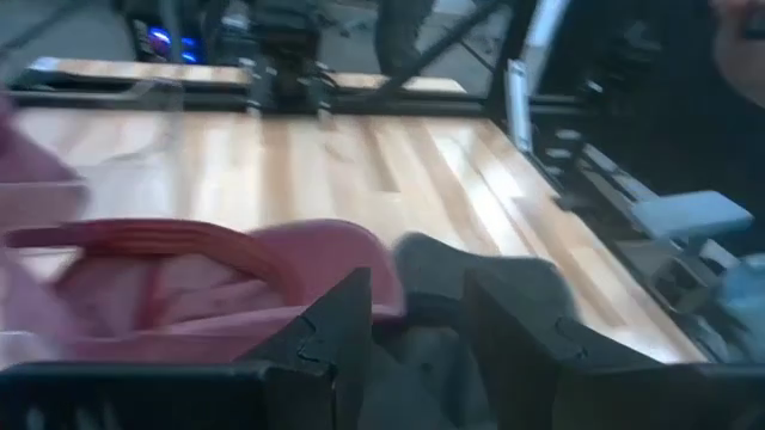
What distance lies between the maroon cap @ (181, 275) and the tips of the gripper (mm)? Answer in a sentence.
The Euclidean distance from the gripper fingertips to the maroon cap @ (181, 275) is 310 mm.
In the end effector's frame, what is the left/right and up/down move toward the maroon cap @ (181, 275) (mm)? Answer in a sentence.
In the tool frame, pointing the fingers straight at the maroon cap @ (181, 275) calls for a shift of 195 mm to the left and 112 mm down.
